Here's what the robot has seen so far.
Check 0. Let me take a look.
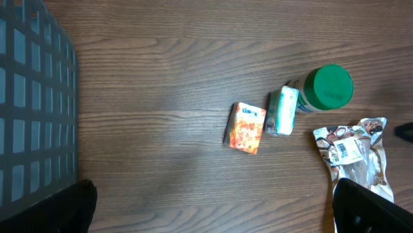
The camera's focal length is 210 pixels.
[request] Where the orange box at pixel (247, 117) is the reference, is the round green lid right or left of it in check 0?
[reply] Right.
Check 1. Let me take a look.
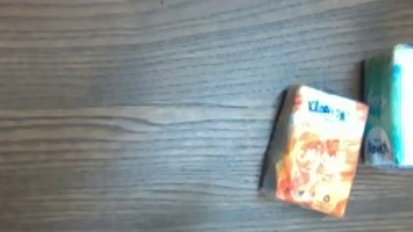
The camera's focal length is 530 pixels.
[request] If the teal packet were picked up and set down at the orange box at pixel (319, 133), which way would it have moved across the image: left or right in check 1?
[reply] Left.
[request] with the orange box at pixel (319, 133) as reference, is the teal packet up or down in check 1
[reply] Up.
